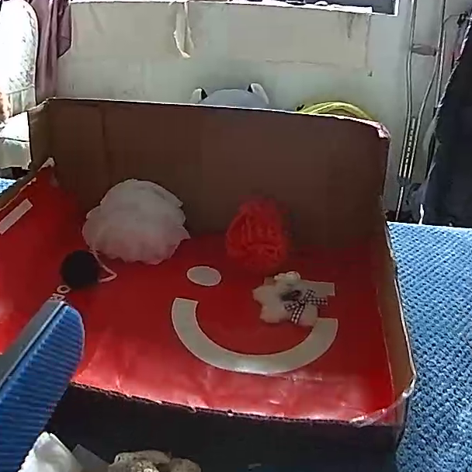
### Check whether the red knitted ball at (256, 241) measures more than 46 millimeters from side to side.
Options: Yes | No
Yes

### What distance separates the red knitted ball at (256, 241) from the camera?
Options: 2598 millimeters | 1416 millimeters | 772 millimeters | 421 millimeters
421 millimeters

